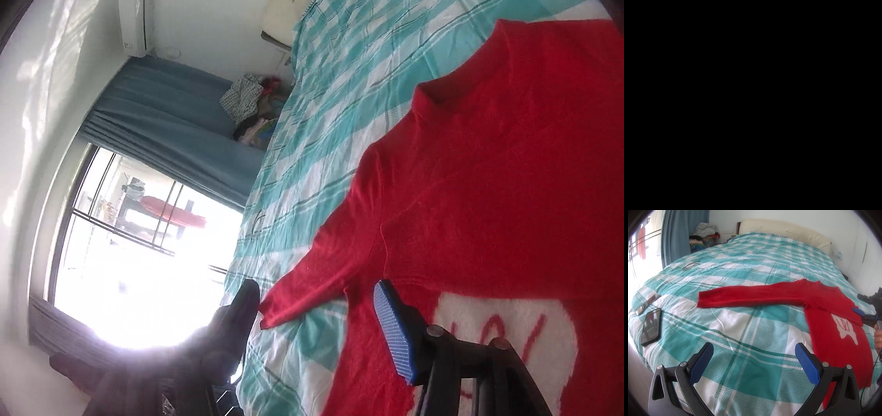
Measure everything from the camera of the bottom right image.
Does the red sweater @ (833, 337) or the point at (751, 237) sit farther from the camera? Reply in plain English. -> The point at (751, 237) is deeper.
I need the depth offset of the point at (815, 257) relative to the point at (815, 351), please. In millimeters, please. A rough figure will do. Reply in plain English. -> Looks like 808 millimetres.
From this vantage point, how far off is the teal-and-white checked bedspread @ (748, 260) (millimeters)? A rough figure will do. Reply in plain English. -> That's 514 millimetres.
